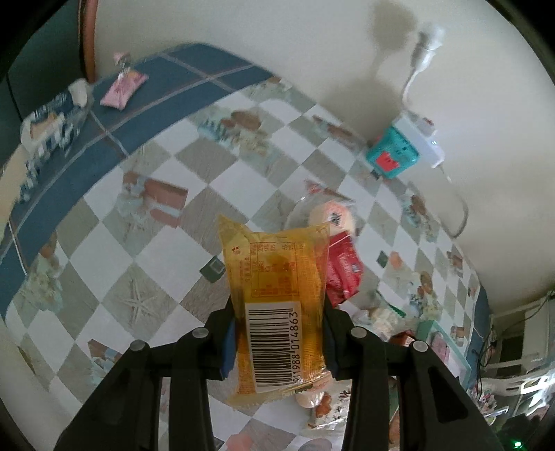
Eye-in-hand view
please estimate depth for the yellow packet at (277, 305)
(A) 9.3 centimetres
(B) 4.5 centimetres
A
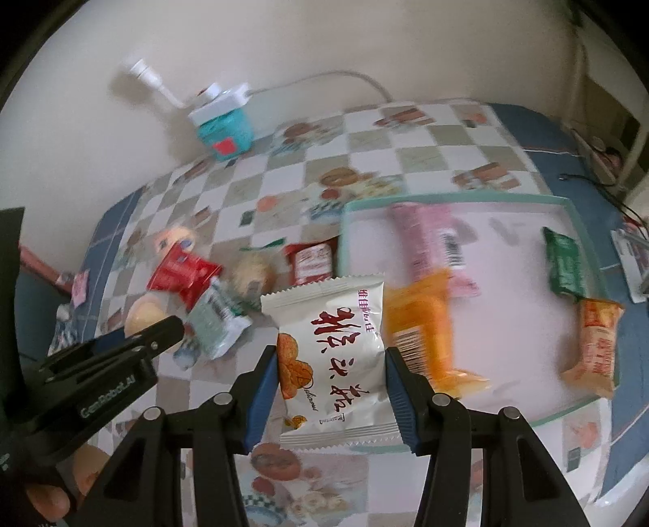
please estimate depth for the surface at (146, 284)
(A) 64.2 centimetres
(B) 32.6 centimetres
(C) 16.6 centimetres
B
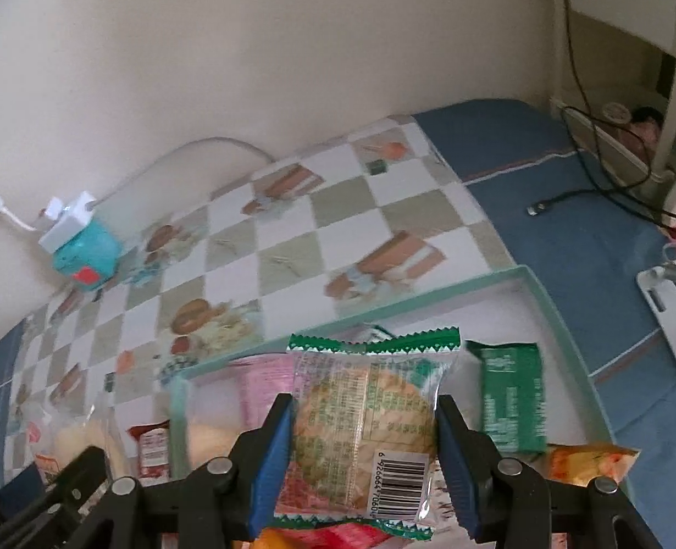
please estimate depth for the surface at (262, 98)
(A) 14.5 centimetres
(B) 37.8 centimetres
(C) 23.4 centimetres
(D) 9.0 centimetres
B
